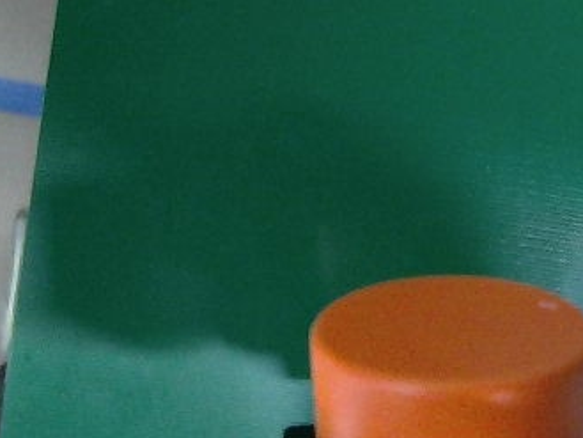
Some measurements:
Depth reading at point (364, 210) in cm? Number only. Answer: 18.6
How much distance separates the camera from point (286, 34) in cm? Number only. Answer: 18.0
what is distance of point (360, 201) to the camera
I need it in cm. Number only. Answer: 18.6
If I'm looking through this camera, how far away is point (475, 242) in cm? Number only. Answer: 18.6
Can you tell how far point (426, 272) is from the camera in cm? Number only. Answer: 18.8
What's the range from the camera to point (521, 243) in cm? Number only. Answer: 18.5
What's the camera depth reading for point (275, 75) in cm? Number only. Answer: 18.2
